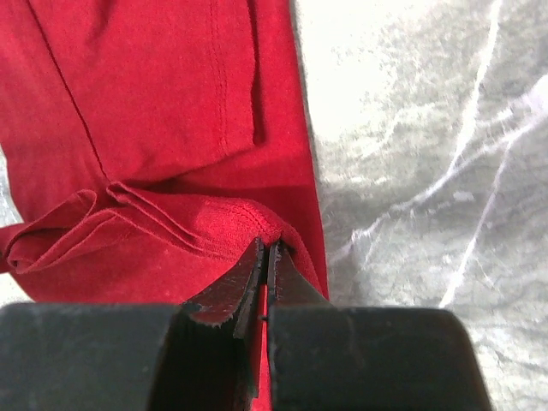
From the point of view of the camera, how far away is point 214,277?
209 millimetres

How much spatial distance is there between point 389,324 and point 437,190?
0.494 feet

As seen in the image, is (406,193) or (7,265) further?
(7,265)

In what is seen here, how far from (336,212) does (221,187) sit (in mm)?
68

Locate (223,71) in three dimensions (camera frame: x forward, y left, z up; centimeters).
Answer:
(17.8, 3.1, 7.0)

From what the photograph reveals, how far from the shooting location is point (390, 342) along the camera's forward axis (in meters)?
0.031

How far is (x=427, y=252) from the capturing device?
0.176m

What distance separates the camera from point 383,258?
0.185 meters

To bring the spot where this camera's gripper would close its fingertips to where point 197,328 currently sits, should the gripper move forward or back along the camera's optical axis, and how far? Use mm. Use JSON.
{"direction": "back", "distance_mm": 107}

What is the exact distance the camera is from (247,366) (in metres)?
0.064

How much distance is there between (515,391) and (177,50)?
0.855 feet

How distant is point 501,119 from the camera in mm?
149

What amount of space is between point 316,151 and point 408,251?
0.239ft

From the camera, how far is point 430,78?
154 mm

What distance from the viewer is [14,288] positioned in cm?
31.5

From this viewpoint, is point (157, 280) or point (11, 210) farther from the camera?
point (11, 210)

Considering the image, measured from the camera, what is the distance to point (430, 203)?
169 mm

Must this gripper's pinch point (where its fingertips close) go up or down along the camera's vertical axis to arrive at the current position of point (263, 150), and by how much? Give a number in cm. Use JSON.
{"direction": "up", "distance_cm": 4.8}

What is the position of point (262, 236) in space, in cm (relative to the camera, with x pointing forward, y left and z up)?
(14.1, 0.8, -1.4)

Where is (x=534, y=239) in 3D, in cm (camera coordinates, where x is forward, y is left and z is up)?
(15.7, -12.0, -1.7)

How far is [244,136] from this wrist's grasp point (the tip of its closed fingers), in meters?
0.063

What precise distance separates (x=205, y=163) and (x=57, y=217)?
0.384ft

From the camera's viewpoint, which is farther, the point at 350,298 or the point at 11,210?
the point at 11,210

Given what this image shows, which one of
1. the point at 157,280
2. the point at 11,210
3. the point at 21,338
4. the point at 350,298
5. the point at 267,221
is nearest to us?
the point at 21,338

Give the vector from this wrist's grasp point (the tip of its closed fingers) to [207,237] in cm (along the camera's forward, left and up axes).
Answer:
(1.7, 3.1, 0.2)

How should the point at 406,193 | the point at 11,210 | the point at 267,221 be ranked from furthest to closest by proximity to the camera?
the point at 11,210 > the point at 406,193 > the point at 267,221

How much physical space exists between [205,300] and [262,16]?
0.144 meters
